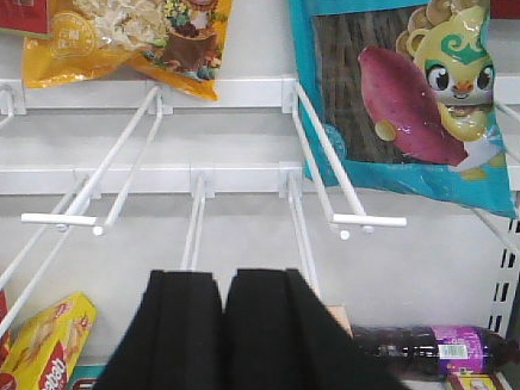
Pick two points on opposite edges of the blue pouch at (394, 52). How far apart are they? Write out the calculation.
Actual size ≈ 17.0 cm
Edges: (296, 60), (484, 45)
Size in the image = √((484 − 296)² + (60 − 45)²) = 189 px
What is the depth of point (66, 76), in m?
0.533
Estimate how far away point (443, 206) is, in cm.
67.5
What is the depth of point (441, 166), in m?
0.499
